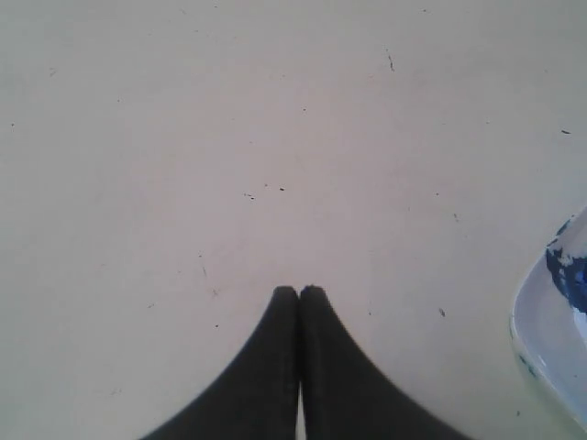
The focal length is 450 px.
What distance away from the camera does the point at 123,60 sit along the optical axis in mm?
420

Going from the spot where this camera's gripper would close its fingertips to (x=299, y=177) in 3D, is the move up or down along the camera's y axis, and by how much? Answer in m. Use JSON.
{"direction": "up", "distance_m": 0.048}

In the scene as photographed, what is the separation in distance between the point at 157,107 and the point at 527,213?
11.33 inches

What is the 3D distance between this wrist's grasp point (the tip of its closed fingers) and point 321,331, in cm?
2.9

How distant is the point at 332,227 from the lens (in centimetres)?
28.6

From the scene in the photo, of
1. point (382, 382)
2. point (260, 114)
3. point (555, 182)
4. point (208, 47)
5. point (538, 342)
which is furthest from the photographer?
point (208, 47)

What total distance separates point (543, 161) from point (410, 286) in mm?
164

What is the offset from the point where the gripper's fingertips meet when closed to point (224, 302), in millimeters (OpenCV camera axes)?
(-39, 25, 127)

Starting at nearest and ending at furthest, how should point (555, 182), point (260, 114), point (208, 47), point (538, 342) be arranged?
point (538, 342) < point (555, 182) < point (260, 114) < point (208, 47)

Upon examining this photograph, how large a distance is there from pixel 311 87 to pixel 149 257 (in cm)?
21.5

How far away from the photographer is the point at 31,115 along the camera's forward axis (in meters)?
0.358

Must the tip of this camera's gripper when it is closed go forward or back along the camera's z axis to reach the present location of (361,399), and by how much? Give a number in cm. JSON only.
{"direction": "back", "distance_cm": 5.1}

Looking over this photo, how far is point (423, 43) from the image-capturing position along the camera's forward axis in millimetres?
462

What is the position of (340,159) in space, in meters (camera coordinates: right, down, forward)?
(0.036, -0.029, 0.334)

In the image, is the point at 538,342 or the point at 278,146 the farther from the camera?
the point at 278,146

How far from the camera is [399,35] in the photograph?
1.551 feet

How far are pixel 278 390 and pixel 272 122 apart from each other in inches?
12.08

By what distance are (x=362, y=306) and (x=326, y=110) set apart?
0.616 ft

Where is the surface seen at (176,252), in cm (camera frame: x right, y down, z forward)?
(-6.9, 3.2, 27.0)

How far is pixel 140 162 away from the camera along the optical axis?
0.324m

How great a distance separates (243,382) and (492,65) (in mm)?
443

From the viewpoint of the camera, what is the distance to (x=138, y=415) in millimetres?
208

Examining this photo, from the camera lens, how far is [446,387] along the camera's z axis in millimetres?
216

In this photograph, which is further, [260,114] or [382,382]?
[260,114]

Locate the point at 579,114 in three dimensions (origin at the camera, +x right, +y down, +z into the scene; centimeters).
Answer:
(24.1, -7.2, 38.3)

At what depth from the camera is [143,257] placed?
0.267 metres

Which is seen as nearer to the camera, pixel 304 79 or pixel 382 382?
pixel 382 382
